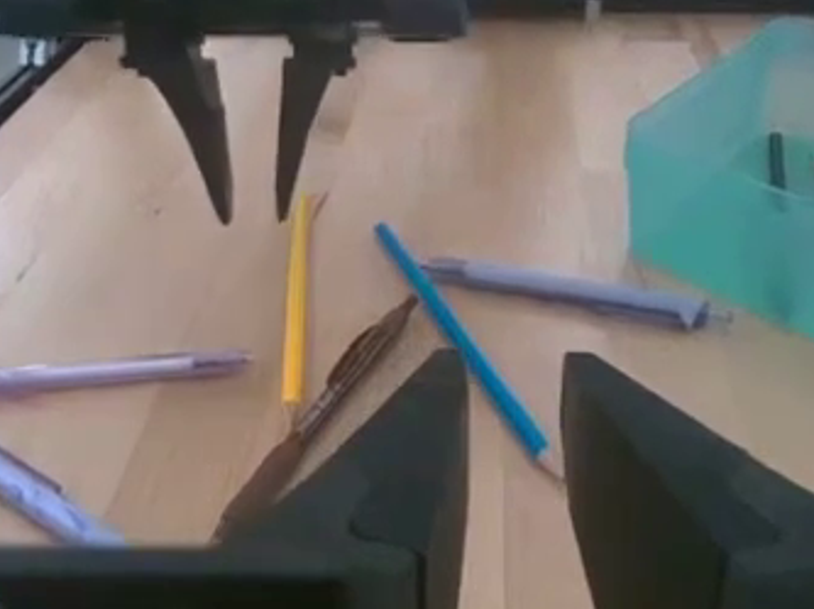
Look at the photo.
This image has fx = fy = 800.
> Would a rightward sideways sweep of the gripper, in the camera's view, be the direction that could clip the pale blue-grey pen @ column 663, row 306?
Yes
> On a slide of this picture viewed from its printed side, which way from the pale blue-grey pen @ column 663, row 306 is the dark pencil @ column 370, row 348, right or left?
Left
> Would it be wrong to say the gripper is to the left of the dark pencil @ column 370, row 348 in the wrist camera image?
Yes
